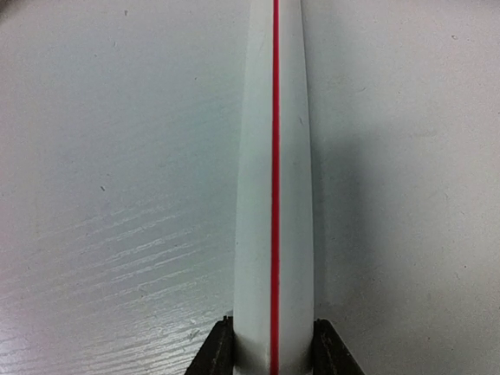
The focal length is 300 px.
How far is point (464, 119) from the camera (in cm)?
12.2
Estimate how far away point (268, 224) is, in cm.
9.7
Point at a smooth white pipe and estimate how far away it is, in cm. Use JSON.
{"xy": [255, 357], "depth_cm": 8.0}
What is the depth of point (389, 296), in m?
0.10
